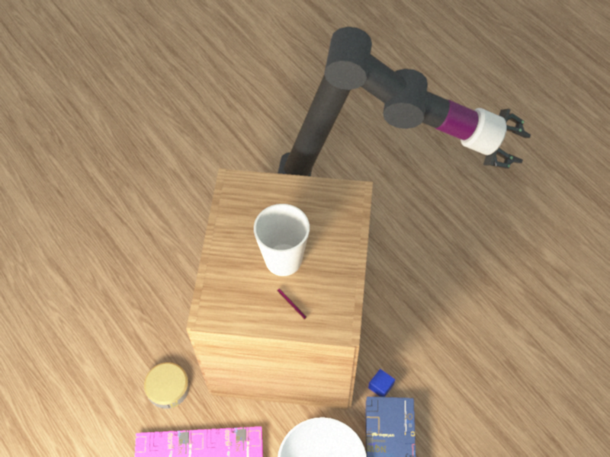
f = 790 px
Q: Tell me how far into the scene pixel 406,113 sits, measured from the camera. Give it in cm.
A: 129 centimetres.
Q: How far away does the cup located at 282,235 sit from the point where this was shot, in cm?
A: It's 133 centimetres away.
Q: How much more distant than the block located at 381,383 is pixel 455,77, in cm?
A: Close to 43 centimetres.
Q: farther from camera: pixel 91,20 or pixel 271,177?
A: Pixel 91,20 is deeper.
